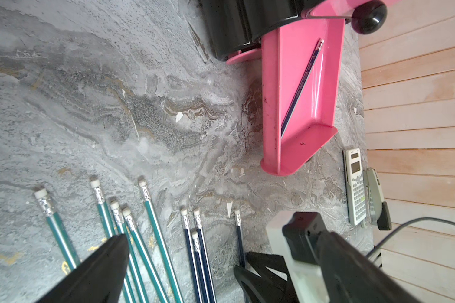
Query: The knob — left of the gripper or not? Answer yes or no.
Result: No
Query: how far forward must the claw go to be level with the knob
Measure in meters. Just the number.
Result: 0.162
